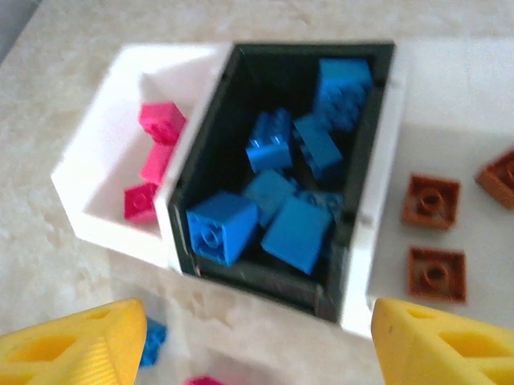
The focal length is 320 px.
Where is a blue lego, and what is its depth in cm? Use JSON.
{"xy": [223, 222], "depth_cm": 20.1}
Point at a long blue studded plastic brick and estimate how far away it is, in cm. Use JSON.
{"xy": [268, 151], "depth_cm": 23.6}
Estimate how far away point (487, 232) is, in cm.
21.3
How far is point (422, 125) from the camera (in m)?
0.252
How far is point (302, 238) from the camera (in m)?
0.194
